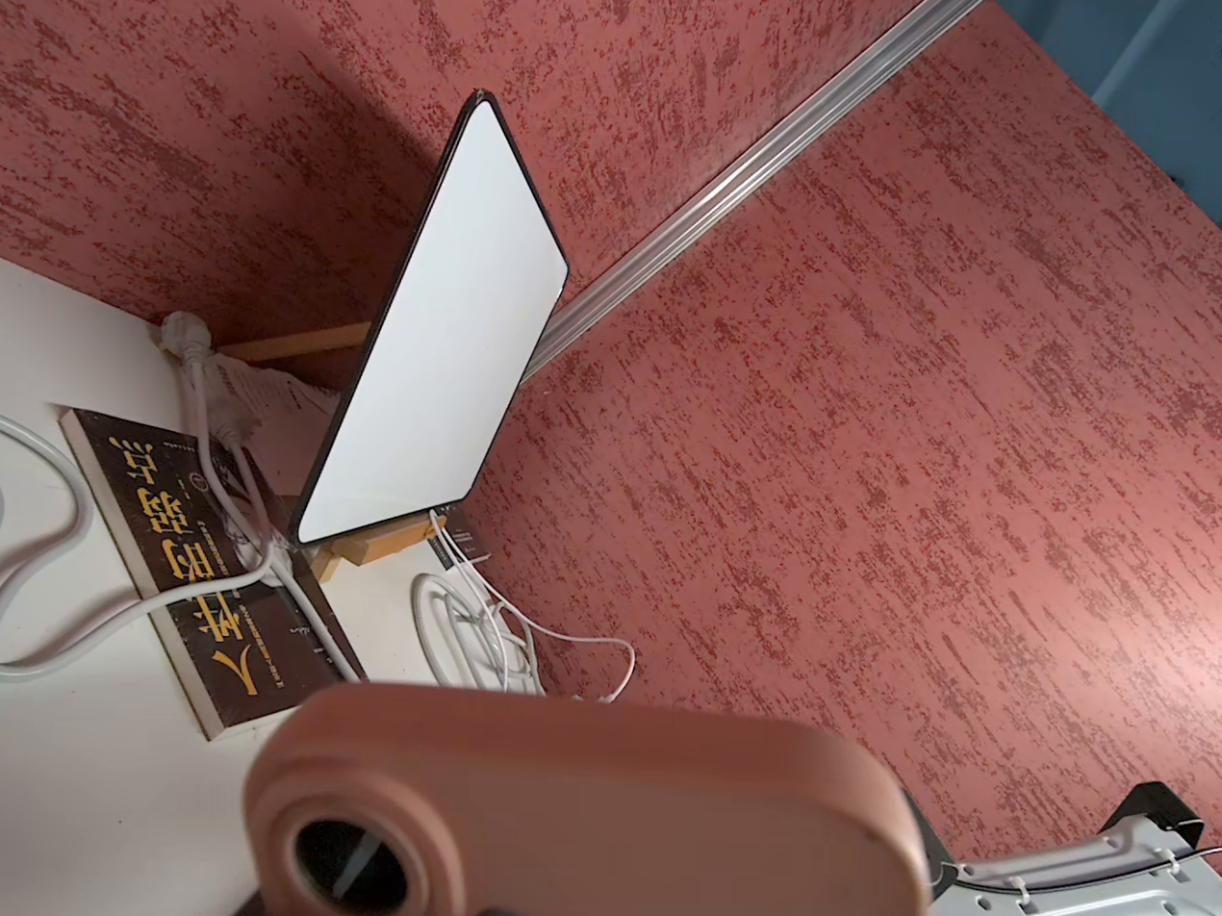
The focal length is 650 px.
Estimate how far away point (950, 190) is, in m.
0.803
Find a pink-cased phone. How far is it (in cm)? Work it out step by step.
Pixel: (587, 903)
Opposite edges: (263, 895), (927, 895)
Size in pixels = 927 - 263 = 664 px
Real size: about 6.6 cm
Distance = focal length * real size / size in pixels = 650 * 6.6 / 664 = 6.5 cm
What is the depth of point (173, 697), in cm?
35.0
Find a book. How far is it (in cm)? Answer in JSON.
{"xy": [246, 654], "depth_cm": 39.3}
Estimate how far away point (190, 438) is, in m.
0.470
